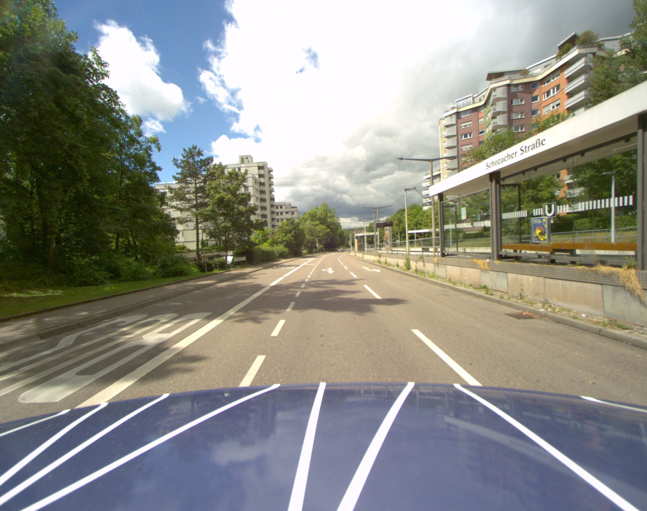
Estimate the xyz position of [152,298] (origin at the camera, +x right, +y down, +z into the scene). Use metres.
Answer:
(-6.06, 1.53, 9.29)

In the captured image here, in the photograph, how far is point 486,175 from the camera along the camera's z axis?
24.5ft

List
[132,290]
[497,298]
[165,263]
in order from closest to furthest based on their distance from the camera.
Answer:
[497,298] → [132,290] → [165,263]

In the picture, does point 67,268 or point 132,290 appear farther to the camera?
point 67,268

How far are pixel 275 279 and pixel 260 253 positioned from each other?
14434mm

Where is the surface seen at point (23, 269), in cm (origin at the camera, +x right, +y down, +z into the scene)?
(-1395, 64, 1217)

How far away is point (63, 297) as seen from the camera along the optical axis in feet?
31.8

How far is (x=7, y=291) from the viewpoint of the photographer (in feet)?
33.7

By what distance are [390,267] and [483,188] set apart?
9.57 meters

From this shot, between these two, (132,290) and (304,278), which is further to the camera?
(304,278)

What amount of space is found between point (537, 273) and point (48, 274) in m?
19.2

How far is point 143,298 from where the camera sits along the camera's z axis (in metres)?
9.42

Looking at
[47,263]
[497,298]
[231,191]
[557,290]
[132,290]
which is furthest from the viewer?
[231,191]

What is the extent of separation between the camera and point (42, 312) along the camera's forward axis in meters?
7.13

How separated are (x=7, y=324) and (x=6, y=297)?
5.88 metres

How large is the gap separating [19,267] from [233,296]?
1089 centimetres

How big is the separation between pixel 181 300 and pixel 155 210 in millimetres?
15993

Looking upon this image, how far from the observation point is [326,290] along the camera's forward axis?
1035 centimetres

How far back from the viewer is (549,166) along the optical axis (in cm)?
641

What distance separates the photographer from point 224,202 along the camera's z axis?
23437mm

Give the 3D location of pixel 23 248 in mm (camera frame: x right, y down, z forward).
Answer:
(-16360, -391, 14266)

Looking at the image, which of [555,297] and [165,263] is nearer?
[555,297]

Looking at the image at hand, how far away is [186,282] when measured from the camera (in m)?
13.8
